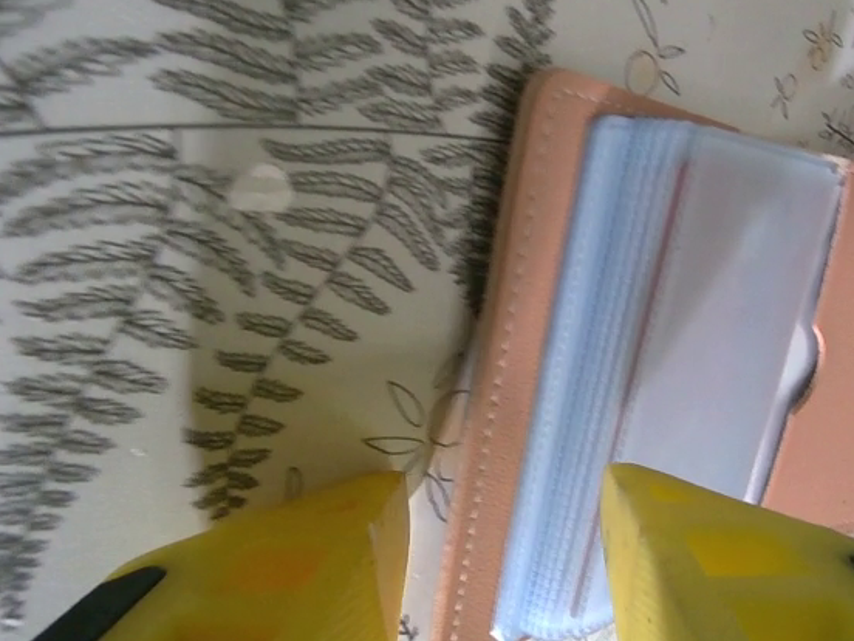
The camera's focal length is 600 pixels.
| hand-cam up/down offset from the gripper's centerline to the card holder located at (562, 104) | Up by 6 cm |
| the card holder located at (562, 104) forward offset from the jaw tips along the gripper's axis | 2 cm |
